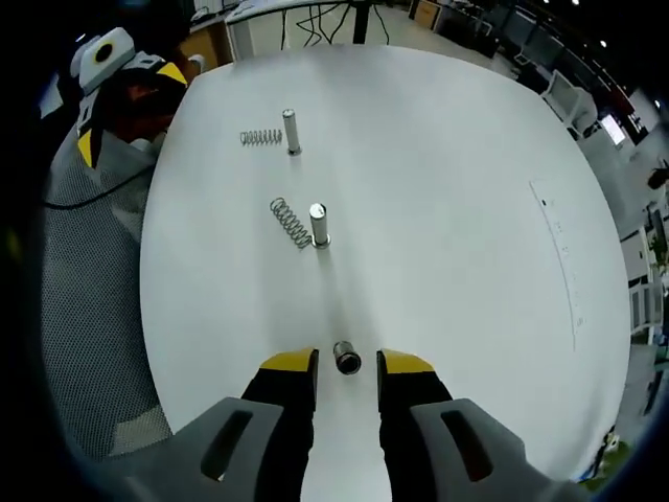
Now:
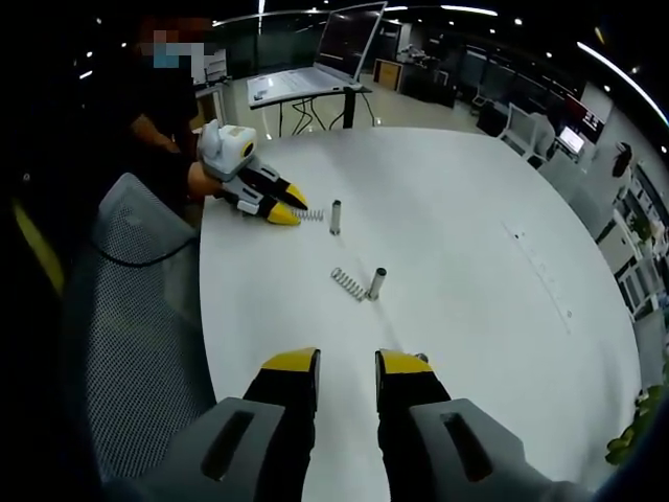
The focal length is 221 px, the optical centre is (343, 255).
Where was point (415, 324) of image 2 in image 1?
[374, 293]
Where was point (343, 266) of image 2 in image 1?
[289, 200]
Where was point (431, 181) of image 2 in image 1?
[445, 108]
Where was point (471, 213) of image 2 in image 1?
[492, 157]
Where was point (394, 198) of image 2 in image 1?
[389, 117]
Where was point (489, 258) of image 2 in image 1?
[505, 221]
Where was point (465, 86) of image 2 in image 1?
[509, 42]
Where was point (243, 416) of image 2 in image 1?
on the gripper
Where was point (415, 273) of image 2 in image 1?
[392, 218]
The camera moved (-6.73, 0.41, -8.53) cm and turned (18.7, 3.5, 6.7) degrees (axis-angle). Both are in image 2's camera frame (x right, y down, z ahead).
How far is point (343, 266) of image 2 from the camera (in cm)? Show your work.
In image 1: (289, 200)
Lens distortion: small
Without the rotation = (289, 200) rotated by (-18.7, -3.5, -6.7) degrees = (274, 280)
Disparity in x = 274 − 343 = -69 px
Pixels from centre = 274 − 343 = -69 px
Depth = (focal length × move right − pixels from centre × move ahead) / disparity = (221 × (-6.73) − (-69) × (-8.53)) / (-69) = (-1487.33 − 588.57) / (-69) = -2075.9 / (-69) = 30.1 cm
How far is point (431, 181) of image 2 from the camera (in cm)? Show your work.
In image 1: (445, 108)
Lens distortion: too large to triangulate
Depth ≈ 44.5 cm
